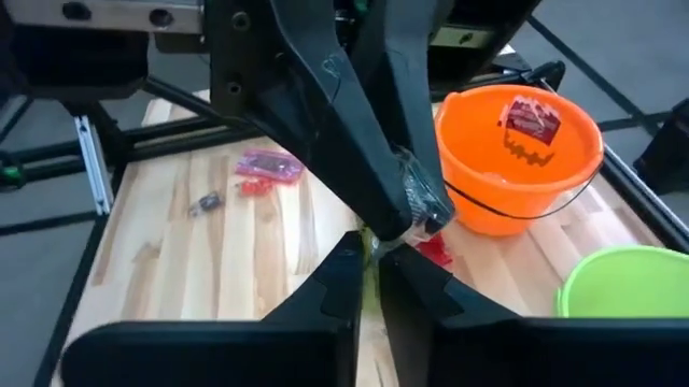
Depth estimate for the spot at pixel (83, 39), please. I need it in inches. 4.3
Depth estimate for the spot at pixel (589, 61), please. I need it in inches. 80.8
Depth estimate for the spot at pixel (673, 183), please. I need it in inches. 53.2
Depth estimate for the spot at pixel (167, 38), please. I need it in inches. 4.3
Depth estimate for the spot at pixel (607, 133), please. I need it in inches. 65.1
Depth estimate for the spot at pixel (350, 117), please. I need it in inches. 3.5
